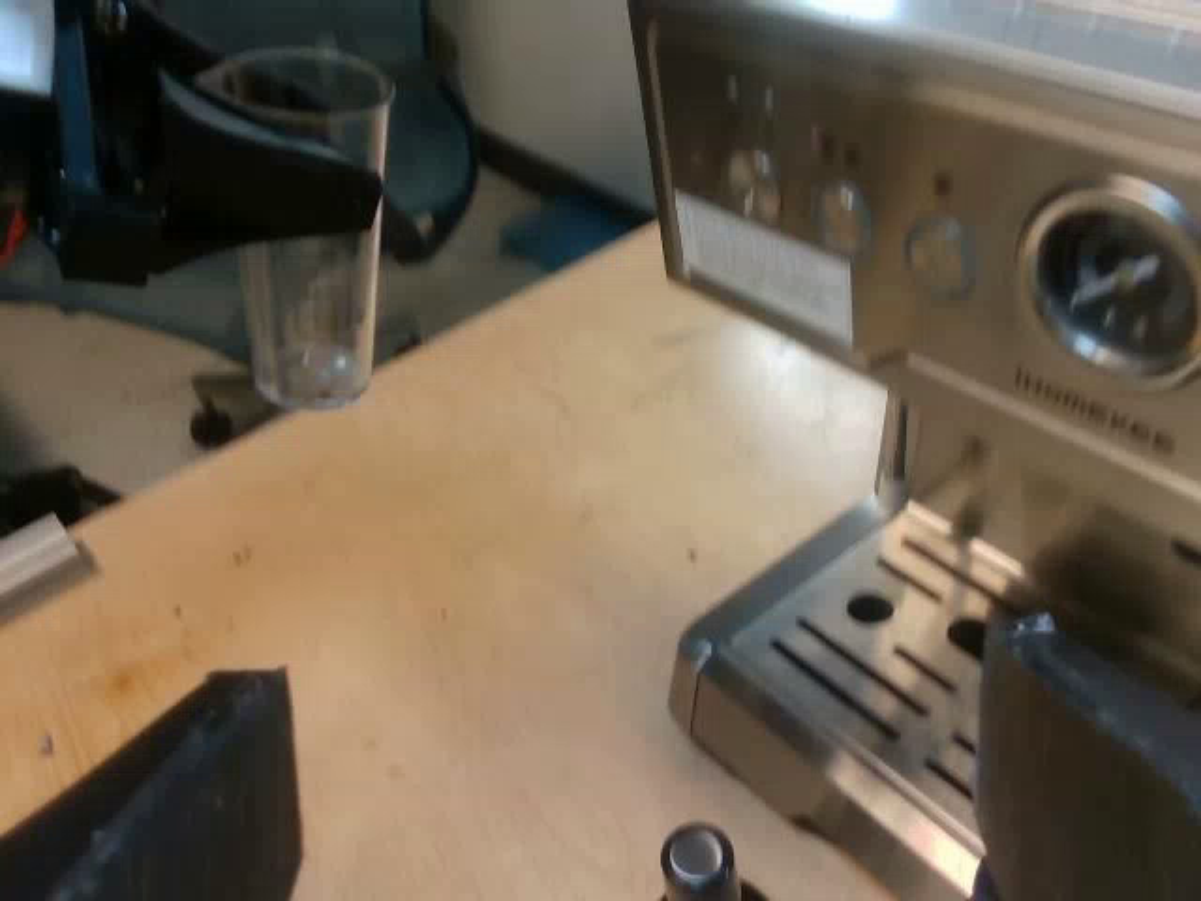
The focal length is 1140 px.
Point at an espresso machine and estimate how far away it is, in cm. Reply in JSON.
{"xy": [939, 226], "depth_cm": 25.3}
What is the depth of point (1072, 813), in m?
0.092
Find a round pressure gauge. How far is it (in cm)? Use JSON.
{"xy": [1119, 282], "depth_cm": 22.6}
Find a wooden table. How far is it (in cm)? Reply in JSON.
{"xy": [470, 564], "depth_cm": 60.5}
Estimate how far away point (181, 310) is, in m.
1.446
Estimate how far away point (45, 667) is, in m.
0.596
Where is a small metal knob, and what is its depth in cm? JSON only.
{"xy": [699, 860], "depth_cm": 38.1}
